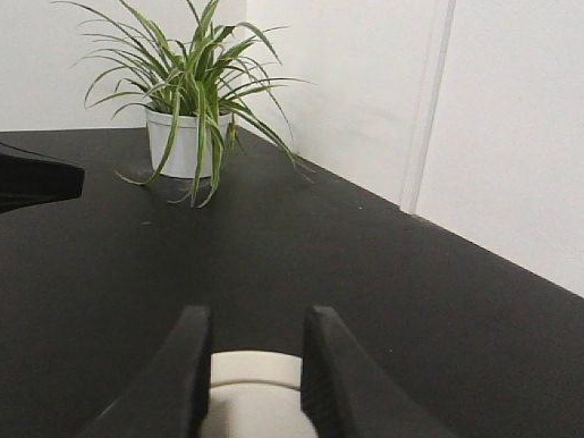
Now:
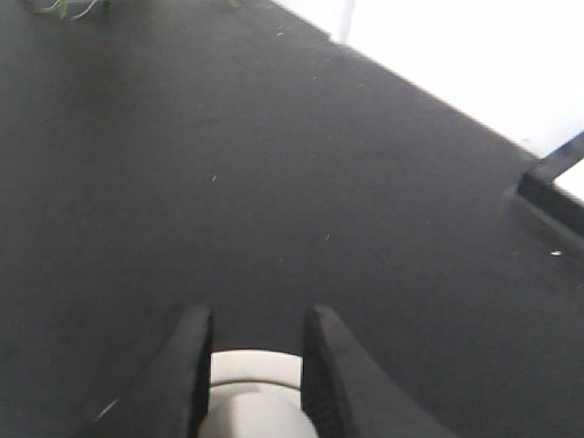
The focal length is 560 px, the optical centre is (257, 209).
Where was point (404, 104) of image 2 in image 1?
[484, 268]
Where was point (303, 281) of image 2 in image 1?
[497, 435]
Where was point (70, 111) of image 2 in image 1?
[250, 298]
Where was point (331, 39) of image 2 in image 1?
[400, 210]
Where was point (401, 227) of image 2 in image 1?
[540, 382]
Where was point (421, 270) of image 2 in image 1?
[572, 419]
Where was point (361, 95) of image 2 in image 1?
[448, 262]
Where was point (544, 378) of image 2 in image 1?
out of view
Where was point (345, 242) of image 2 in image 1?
[507, 399]
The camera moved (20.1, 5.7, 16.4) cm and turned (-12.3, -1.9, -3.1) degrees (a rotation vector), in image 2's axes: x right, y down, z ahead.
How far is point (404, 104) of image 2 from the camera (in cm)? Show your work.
In image 1: (484, 268)
Lens distortion: small
Corrected for the turn = (484, 268) rotated by (12.3, 1.9, 3.1) degrees = (505, 160)
Shift in x = 505 − 404 = 101 px
Pixels from centre = 505 − 257 = 248 px
Depth = (focal length × move right − pixels from centre × move ahead) ÷ shift = (560 × 20.1 − 248 × 16.4) ÷ 101 = (11256 − 4067.2) ÷ 101 = 7188.8 ÷ 101 = 71.2 cm
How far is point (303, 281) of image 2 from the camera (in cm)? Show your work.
In image 1: (497, 435)
Lens distortion: small
Corrected for the turn = (497, 435) rotated by (12.3, 1.9, 3.1) degrees = (495, 319)
Shift in x = 495 − 303 = 192 px
Pixels from centre = 495 − 257 = 238 px
Depth = (focal length × move right − pixels from centre × move ahead) ÷ shift = (560 × 20.1 − 238 × 16.4) ÷ 192 = (11256 − 3903.2) ÷ 192 = 7352.8 ÷ 192 = 38.3 cm
